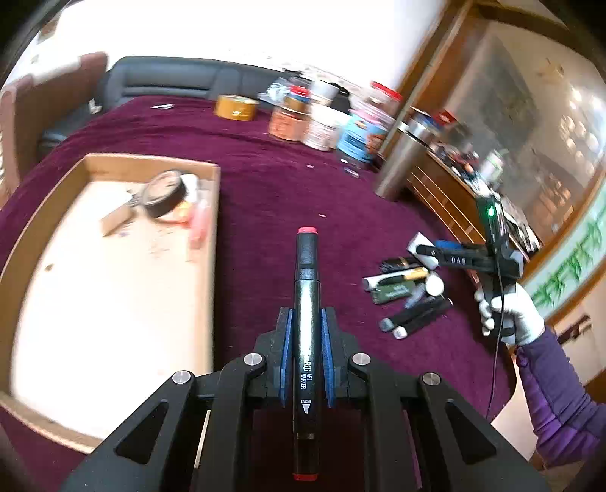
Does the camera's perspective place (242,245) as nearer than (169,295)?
No

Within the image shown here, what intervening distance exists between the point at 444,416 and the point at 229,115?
63.9cm

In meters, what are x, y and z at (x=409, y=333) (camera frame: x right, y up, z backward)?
(0.121, -0.089, -0.235)

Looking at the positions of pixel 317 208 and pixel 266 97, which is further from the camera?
pixel 266 97

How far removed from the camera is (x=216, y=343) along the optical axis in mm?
161

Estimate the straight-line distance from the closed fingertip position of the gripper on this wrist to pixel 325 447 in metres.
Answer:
0.11

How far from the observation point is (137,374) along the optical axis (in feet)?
0.38

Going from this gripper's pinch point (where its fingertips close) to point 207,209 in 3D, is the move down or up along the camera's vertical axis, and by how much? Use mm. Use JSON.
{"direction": "up", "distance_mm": 81}

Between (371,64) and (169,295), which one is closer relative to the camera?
(169,295)

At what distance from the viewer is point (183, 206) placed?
0.21 metres

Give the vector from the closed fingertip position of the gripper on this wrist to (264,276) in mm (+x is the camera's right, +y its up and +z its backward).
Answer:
(-38, 14, -94)

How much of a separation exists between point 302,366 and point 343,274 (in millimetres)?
186

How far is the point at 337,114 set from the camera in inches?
19.54

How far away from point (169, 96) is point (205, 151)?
433 mm

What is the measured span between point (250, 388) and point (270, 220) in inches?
9.37

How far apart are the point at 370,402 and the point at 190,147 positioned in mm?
423

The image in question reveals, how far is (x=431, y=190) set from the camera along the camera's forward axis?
3.461ft

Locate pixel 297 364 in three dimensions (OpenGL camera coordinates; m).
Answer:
(-0.003, -0.047, -0.093)

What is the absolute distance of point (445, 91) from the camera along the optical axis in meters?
1.07

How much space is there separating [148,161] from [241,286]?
0.20m

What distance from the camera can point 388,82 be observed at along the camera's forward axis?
142.9cm

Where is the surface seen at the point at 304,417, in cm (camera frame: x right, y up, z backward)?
(0.0, -7.2, -8.5)

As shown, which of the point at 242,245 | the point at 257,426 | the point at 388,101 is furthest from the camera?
the point at 388,101

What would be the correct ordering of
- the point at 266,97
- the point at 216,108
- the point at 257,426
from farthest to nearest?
the point at 266,97, the point at 216,108, the point at 257,426

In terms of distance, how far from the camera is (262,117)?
581mm

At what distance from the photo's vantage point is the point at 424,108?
3.853ft

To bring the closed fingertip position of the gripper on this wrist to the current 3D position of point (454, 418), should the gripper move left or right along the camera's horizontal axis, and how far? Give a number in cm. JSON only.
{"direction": "right", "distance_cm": 4.5}
